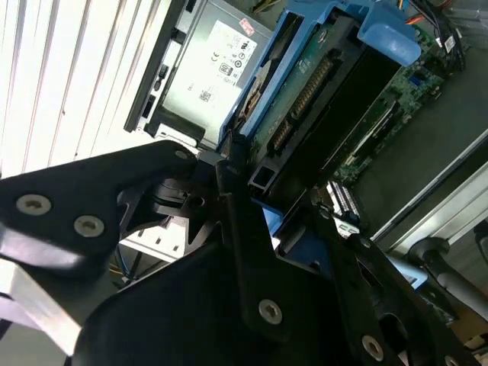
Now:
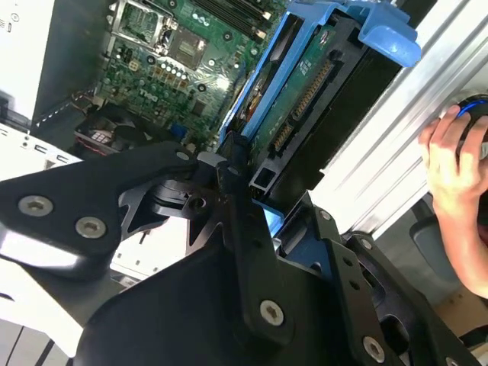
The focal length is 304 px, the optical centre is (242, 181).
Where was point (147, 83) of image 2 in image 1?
hidden
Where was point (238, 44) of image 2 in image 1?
hidden
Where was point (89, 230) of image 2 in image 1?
on the gripper
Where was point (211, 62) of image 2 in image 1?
hidden
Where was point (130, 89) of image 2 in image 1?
hidden
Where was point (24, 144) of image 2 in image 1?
hidden
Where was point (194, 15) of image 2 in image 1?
hidden
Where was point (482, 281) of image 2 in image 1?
out of view
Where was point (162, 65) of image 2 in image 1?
hidden
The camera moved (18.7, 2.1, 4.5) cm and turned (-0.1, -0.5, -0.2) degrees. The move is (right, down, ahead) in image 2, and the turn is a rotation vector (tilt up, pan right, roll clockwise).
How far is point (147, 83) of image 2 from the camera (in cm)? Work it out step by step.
Match in image 1: hidden, so can't triangulate
Depth ≈ 41.2 cm
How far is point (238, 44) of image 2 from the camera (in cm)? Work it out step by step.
Match in image 1: hidden, so can't triangulate
Depth ≈ 38.3 cm
